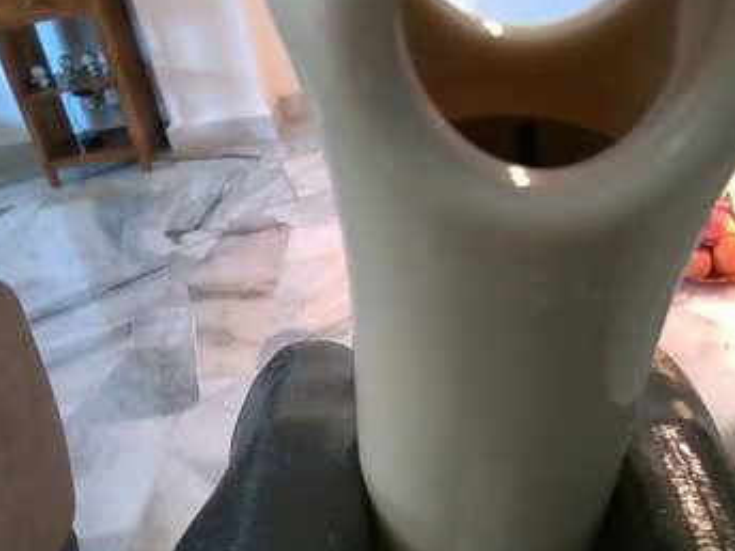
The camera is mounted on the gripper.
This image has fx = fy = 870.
> Tell me the distance between the point at <556, 464> and the point at <447, 408>. Answer in cm. Spell it out.
One centimetre
> How distant is the point at <669, 460> from the point at <387, 11> in cm? Spell it out.
Four centimetres
> Give me the range from the camera to the point at <669, 460>. Answer in cm. Spell it out.
Seven centimetres
> Depth order question: does the point at <13, 502> come after the point at <447, 408> going away from the camera? Write 1 for yes and 0 for no.
1
> What's the camera's distance to the point at <684, 434> in cm? Spell it out.
Seven centimetres
> Any idea how far the point at <684, 434> is from the point at <321, 453> in cm? Spell it out.
Three centimetres
